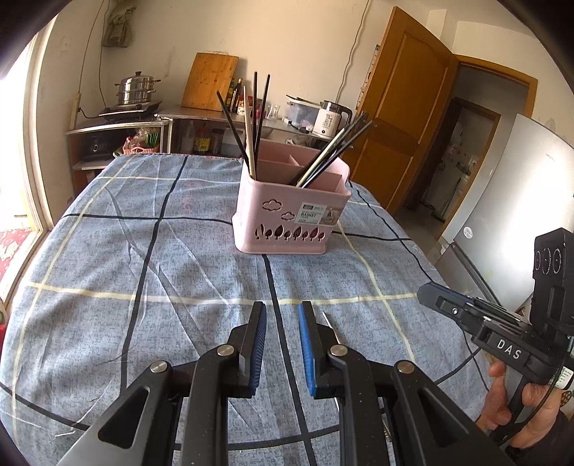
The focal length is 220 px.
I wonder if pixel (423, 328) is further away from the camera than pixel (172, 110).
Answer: No
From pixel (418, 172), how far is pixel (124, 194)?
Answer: My estimate is 208 cm.
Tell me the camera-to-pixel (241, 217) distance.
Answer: Maybe 31 cm.
